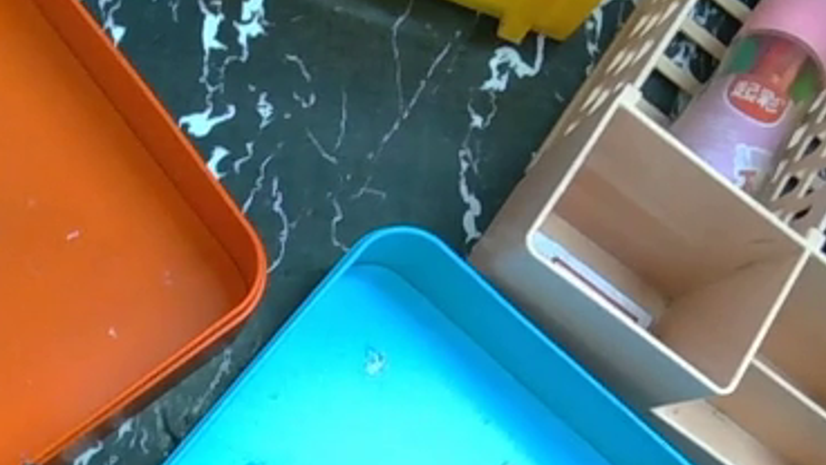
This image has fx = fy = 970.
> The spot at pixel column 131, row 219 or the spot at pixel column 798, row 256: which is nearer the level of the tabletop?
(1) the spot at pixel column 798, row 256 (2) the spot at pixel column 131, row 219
(2) the spot at pixel column 131, row 219
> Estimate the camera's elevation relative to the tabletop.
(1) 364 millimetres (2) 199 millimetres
(1) 364 millimetres
